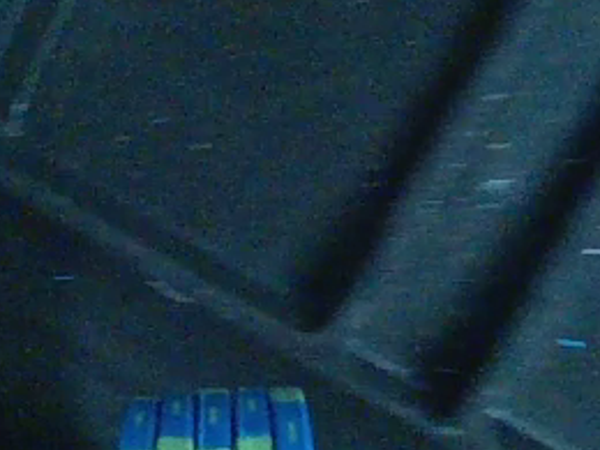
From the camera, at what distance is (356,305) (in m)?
0.153

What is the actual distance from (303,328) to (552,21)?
6.3 centimetres

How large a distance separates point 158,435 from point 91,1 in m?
0.092

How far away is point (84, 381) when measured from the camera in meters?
0.154

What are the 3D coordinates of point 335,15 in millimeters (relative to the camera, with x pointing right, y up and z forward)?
(6, 34, 148)

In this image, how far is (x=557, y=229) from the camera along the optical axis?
151mm

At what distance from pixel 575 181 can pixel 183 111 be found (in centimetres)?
6.5

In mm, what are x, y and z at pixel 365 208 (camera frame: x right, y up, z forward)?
(11, 3, 152)

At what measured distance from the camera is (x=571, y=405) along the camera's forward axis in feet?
0.505

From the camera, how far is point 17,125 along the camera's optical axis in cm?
15.1

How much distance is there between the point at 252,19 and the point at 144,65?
0.065 ft

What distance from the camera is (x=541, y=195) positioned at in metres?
0.150

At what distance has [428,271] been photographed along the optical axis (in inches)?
5.99

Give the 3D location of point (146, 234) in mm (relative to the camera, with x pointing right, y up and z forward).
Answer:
(-26, -2, 153)

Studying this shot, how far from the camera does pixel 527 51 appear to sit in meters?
0.147

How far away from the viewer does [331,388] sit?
0.154 m
